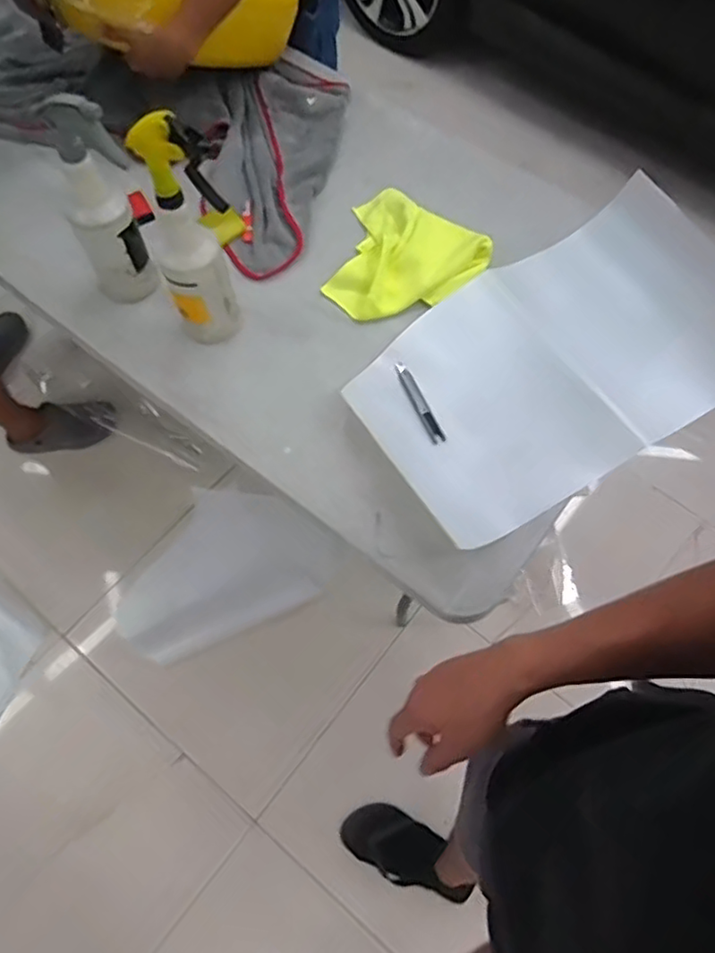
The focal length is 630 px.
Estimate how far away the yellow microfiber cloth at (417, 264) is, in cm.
102.7
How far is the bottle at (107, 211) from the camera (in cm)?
85.1
